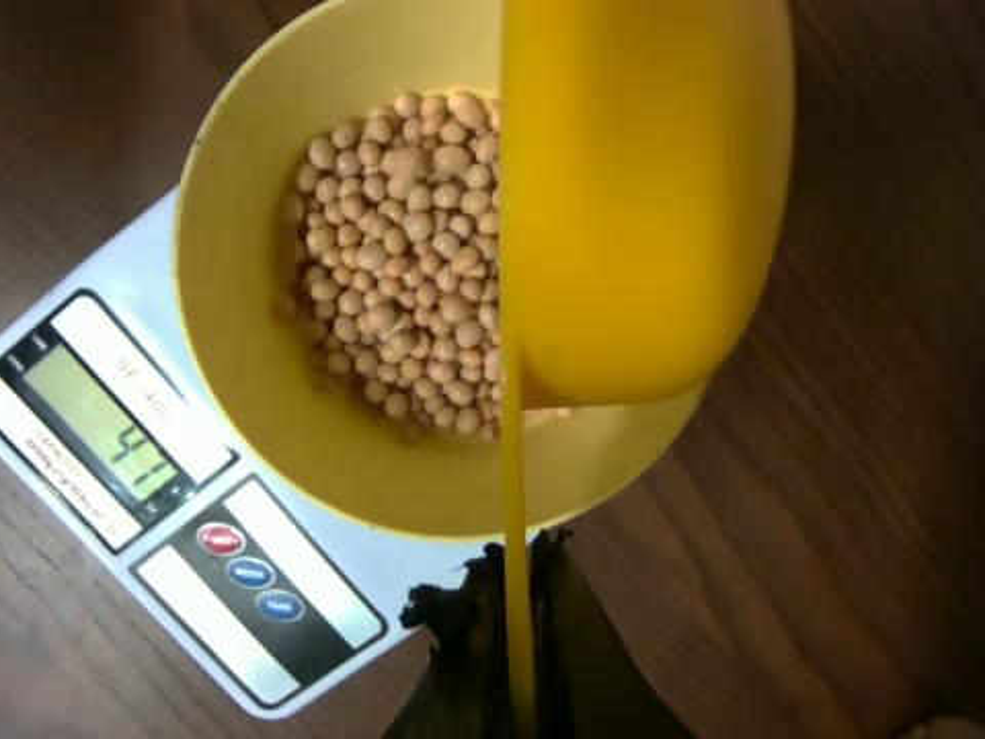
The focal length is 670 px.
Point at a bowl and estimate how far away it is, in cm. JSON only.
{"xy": [370, 50], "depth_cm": 14.6}
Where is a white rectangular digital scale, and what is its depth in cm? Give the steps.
Position in the image: (273, 584)
Edges: (54, 289), (375, 657)
Apparent size = √((375 - 54)² + (657 - 289)²) = 488 px
Actual size ≈ 15.1 cm
Distance from the camera = focal length · actual size / apparent size = 670 · 15.1 / 488 = 20.7 cm
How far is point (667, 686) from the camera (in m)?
0.251
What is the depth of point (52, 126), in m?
0.204
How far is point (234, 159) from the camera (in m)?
0.142
